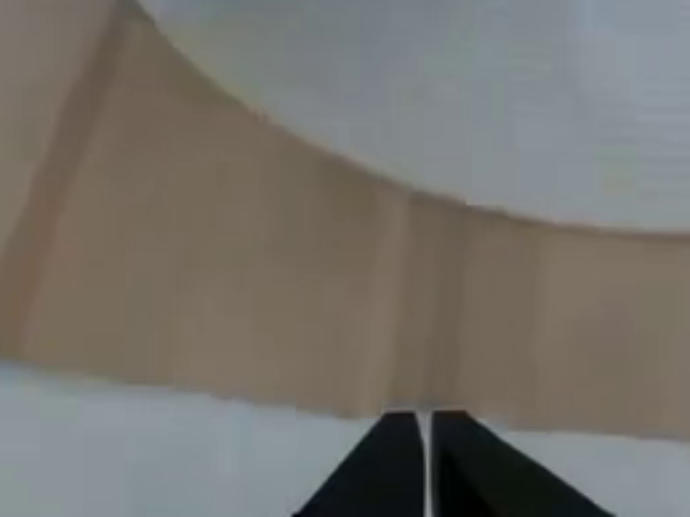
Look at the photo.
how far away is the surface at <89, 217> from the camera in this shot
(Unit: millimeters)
248 millimetres

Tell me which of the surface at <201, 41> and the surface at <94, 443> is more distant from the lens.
the surface at <201, 41>

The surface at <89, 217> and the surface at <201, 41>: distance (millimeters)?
72 millimetres

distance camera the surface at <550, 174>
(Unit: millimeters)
257 millimetres

